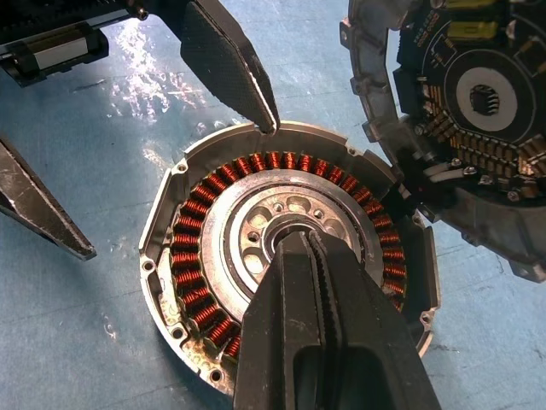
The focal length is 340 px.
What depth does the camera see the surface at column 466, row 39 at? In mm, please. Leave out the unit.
80
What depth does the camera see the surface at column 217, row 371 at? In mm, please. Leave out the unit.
95
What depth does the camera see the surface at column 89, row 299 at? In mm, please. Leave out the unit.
116
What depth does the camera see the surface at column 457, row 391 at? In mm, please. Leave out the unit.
121
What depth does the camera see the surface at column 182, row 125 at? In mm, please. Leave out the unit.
160
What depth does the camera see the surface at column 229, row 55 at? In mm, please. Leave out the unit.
111
